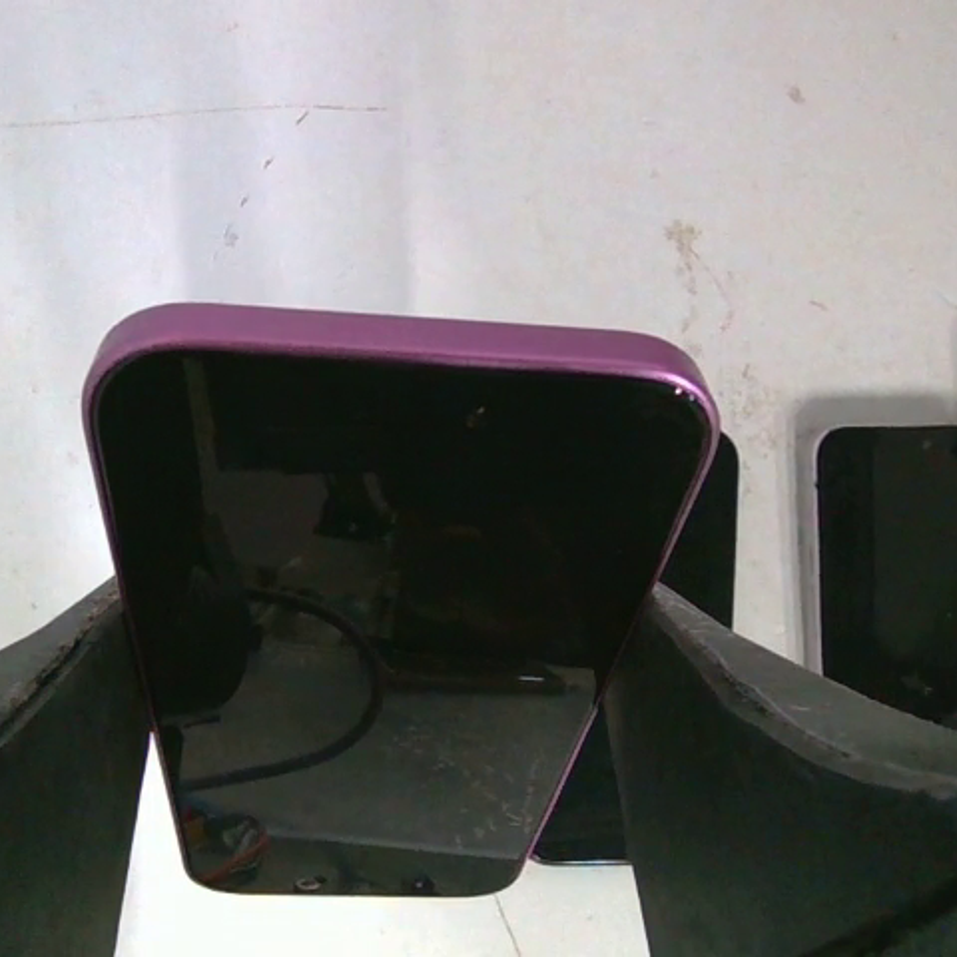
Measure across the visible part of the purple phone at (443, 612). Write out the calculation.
True span ≈ 6.8 cm
Endpoints: (125, 591), (630, 625)
Span in the image = √((630 - 125)² + (625 - 591)²) = 506 px
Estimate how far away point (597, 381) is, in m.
0.092
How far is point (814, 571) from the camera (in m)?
0.296
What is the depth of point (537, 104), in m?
0.297
